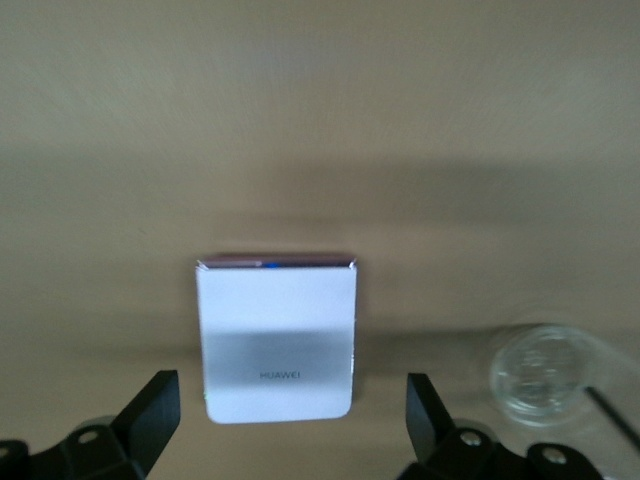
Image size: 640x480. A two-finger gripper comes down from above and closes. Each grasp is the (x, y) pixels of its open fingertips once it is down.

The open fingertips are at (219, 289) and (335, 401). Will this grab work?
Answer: No

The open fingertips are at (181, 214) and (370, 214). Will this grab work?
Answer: No

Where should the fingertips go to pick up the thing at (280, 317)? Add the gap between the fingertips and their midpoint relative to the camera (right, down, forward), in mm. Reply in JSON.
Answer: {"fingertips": [[192, 340], [367, 339]], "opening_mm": 90, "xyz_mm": [-22, 51, 199]}

